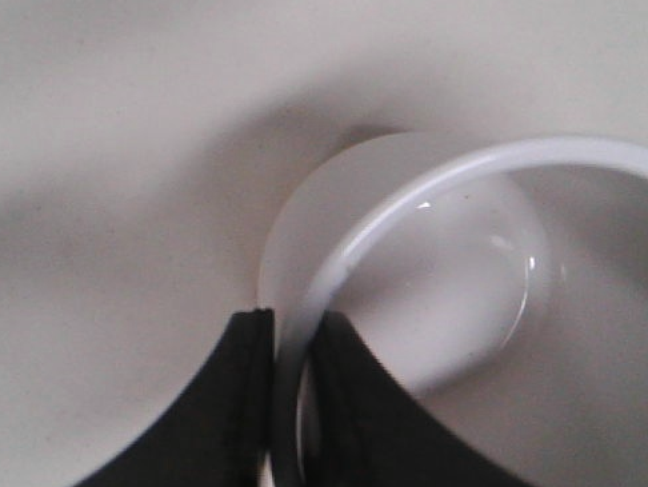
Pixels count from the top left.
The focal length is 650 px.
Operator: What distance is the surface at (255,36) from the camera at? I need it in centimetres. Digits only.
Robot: 18.9
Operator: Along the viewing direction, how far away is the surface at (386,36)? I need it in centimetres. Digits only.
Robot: 20.0
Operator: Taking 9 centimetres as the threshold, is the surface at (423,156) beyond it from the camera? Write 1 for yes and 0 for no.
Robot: 1
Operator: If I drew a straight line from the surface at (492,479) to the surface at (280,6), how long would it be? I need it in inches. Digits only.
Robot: 6.1
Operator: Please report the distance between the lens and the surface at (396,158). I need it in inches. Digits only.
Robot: 7.3
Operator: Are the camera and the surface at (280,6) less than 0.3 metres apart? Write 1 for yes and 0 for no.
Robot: 1
